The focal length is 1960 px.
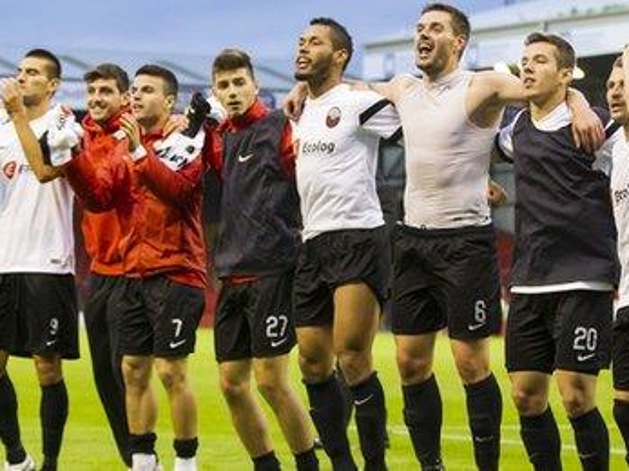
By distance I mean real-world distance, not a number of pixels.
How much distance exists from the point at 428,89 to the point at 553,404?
27.2ft

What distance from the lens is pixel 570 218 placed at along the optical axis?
30.9ft

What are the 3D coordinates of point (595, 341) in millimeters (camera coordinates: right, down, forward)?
(1325, 501, 9331)

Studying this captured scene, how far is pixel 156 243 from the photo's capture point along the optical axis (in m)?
10.2

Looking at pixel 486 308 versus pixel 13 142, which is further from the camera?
pixel 13 142

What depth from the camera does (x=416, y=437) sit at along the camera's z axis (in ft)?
32.7

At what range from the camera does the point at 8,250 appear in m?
11.4

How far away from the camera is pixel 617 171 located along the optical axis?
30.9 ft

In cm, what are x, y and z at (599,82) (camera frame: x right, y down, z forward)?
(538, -290, 3739)

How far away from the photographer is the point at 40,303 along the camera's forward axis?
1124 centimetres

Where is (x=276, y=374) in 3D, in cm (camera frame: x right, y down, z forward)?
(-19, 69, 978)

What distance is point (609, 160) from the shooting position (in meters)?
9.55

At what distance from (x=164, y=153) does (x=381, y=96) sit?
1.15m

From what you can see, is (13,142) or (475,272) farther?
(13,142)

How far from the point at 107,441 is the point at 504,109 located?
5.45 metres

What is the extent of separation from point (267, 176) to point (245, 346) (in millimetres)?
881

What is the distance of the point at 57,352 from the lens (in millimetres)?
11283

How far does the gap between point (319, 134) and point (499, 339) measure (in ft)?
82.9

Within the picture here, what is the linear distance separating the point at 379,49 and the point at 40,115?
32208 mm

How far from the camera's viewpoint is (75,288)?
452 inches

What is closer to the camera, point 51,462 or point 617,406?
point 617,406
